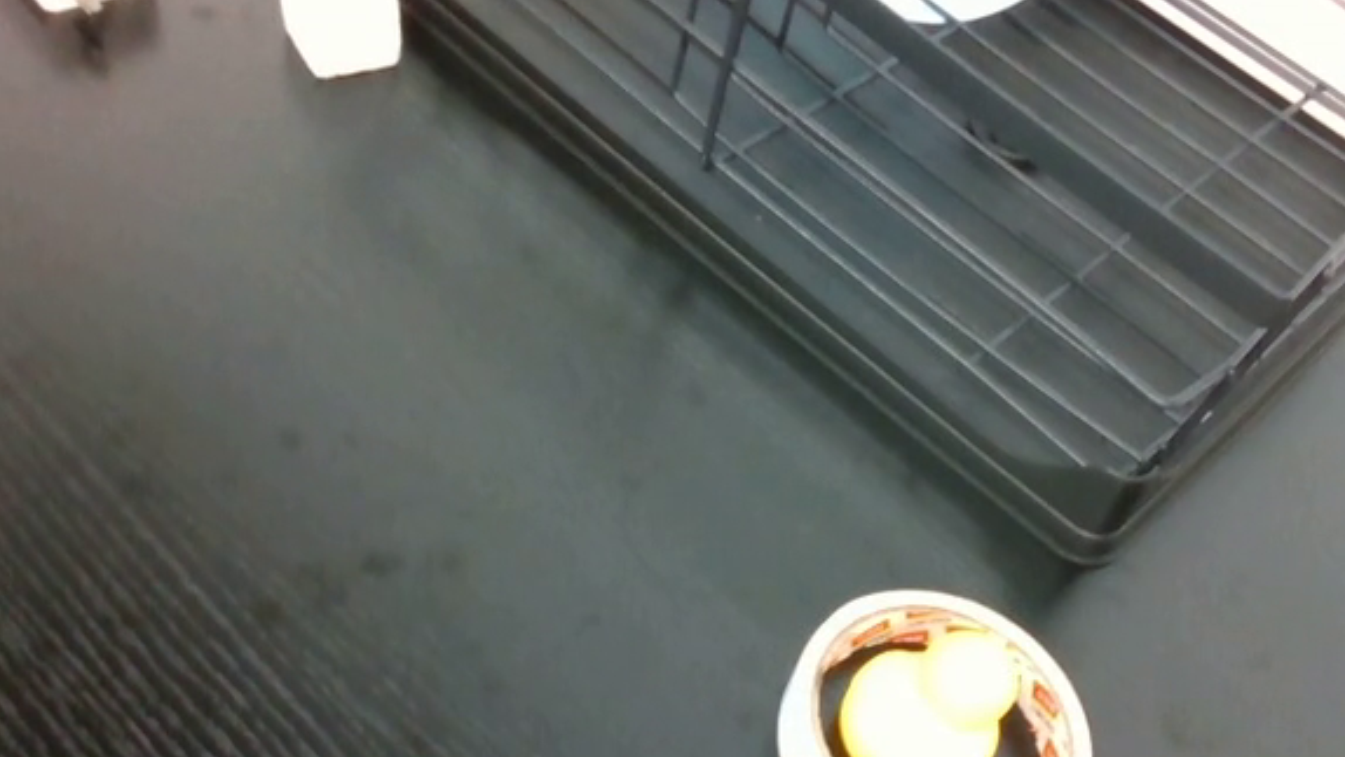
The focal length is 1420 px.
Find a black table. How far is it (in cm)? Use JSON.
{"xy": [345, 650], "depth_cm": 41.0}
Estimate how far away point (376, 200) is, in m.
0.51
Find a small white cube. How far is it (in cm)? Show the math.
Position in the image: (340, 12)
Endpoints: (282, 24), (400, 7)
Apparent span = √((400 - 282)² + (24 - 7)²) = 119 px
Real span ≈ 4.4 cm
Distance = focal length × real span / apparent span = 1420 × 4.4 / 119 = 52.5 cm
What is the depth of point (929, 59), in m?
0.43
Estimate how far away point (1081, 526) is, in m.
0.48
